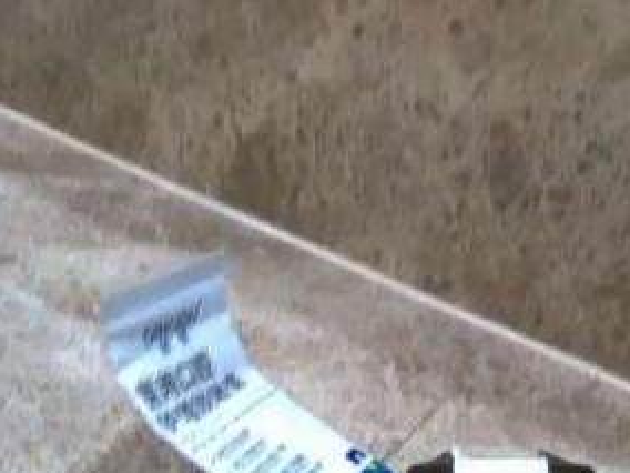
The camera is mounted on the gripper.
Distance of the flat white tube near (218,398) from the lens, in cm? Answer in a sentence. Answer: From the lens, the flat white tube near (218,398) is about 24 cm away.
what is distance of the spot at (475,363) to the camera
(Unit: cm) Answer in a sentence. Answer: The spot at (475,363) sits 30 cm from the camera.
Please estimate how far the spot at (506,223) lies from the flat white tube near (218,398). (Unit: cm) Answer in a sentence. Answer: The distance separating the spot at (506,223) and the flat white tube near (218,398) is roughly 13 cm.
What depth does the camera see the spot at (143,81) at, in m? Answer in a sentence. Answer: The spot at (143,81) lies at roughly 0.40 m from the camera.
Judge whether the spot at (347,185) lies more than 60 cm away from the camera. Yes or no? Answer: no
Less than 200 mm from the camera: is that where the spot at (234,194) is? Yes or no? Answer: no
